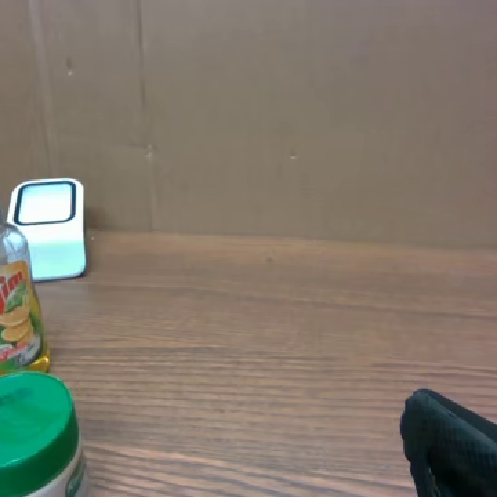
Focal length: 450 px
**Question:** Tell me whether the jaws would still fall short of the jar @ column 20, row 460 once pushed 0.1 m along their axis. Format: JSON
**Answer:** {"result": false}

**Question:** how much do i slide the jaws over and up or down so they're lined up on the jar @ column 20, row 460
Use meters. Format: JSON Use signs: + is right and down.
**Answer:** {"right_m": -0.08, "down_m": 0.11}

